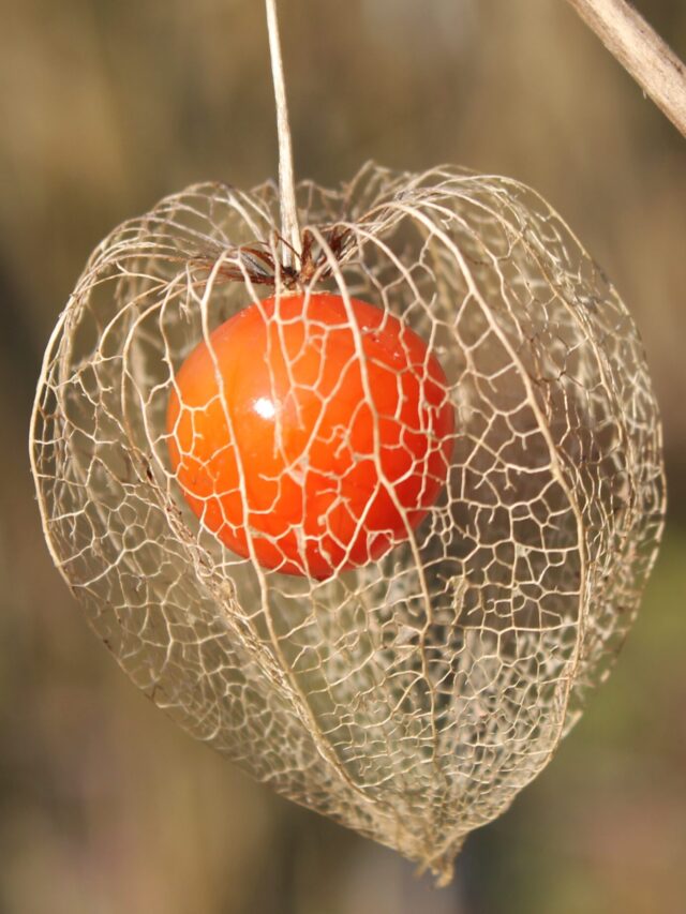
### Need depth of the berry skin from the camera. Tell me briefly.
It's about 84 millimetres away.

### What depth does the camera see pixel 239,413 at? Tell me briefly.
85 millimetres.

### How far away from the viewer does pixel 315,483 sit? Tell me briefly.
Its depth is about 84 millimetres.

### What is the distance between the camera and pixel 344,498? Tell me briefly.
Approximately 84 millimetres.

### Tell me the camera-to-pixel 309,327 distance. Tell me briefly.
85 millimetres, roughly.

